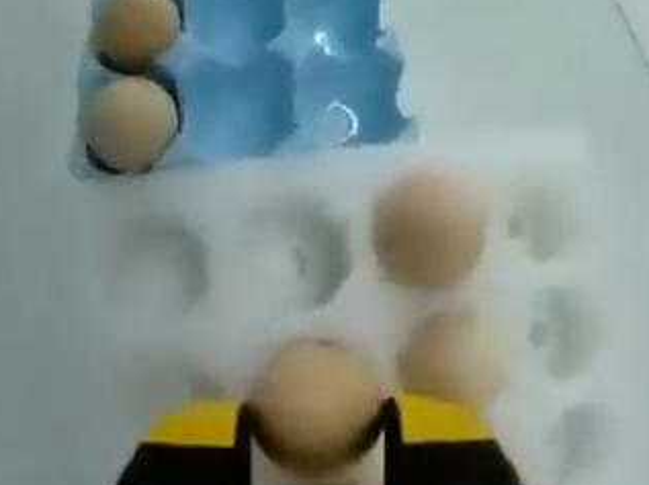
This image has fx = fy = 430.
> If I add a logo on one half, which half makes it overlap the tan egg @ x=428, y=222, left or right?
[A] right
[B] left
[A] right
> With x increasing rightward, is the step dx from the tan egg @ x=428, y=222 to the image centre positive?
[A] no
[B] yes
[A] no
